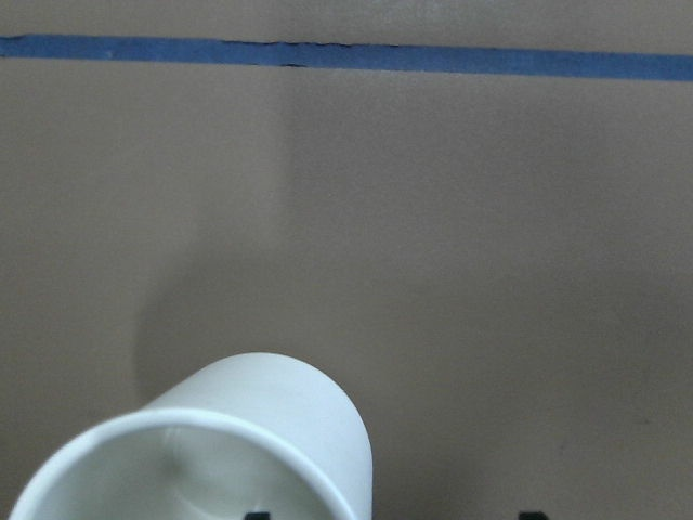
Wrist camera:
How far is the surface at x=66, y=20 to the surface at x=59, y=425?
about 17.3 centimetres
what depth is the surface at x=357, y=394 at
about 20.7 centimetres
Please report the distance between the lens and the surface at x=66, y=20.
about 21.1 centimetres
